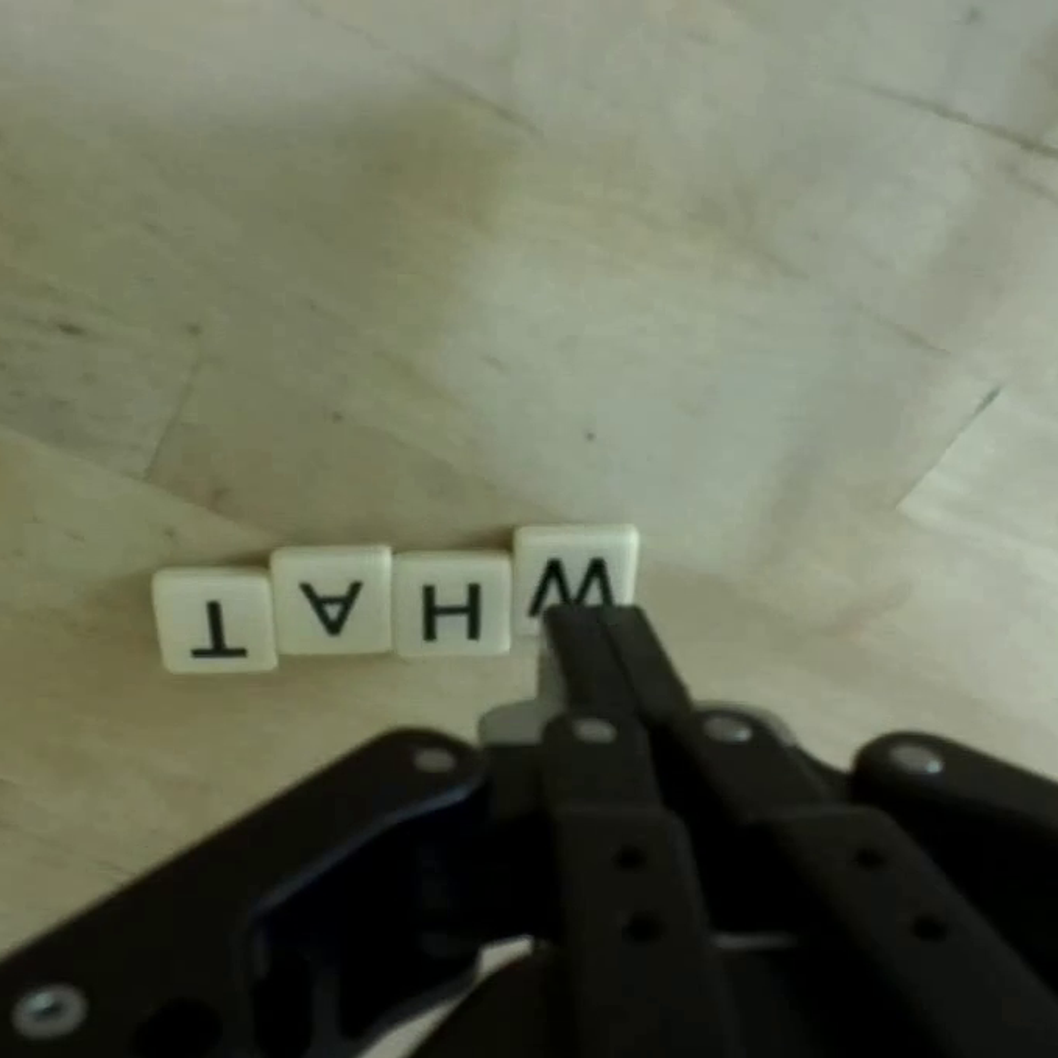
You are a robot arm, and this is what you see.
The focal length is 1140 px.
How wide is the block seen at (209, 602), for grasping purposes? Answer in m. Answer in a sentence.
The span of the block seen at (209, 602) from edge to edge is 0.018 m.

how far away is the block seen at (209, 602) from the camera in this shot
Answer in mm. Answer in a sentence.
In this image, the depth of the block seen at (209, 602) is roughly 179 mm.

